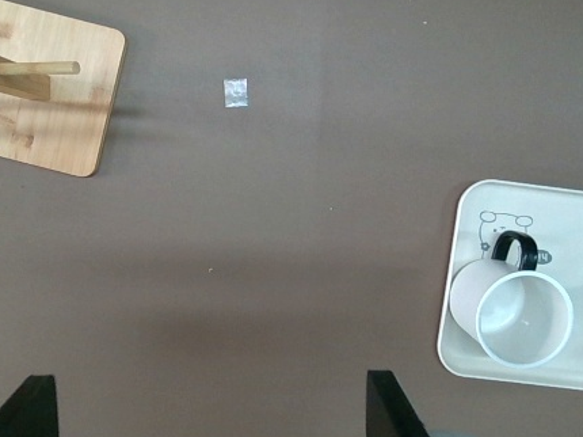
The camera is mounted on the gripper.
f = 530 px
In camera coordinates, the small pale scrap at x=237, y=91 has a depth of 22 in.
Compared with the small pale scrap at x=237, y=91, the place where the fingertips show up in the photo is lower.
